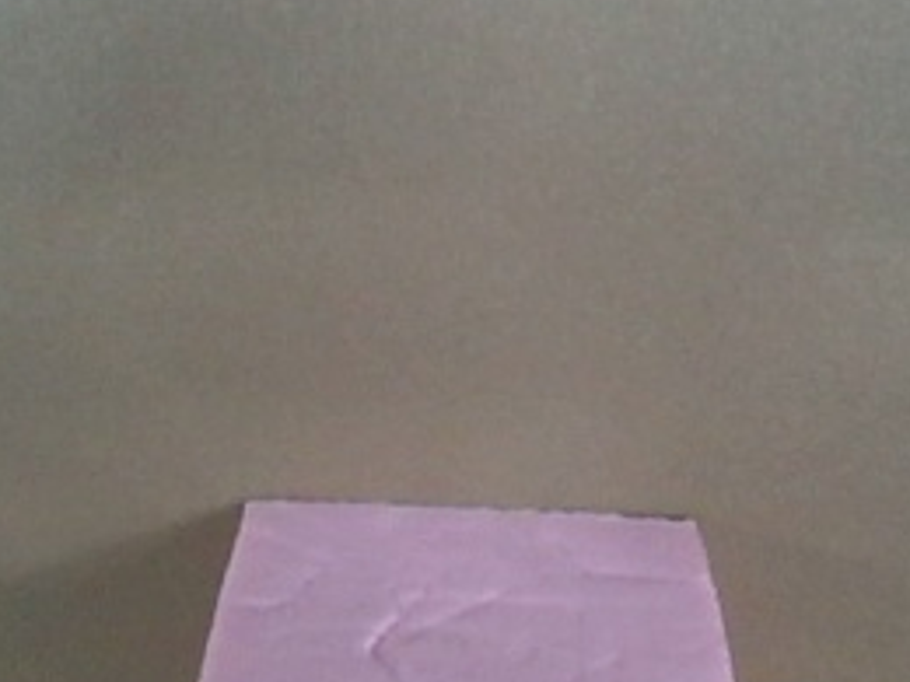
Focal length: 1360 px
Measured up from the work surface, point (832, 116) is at 0.0 cm.
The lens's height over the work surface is 16.0 cm.
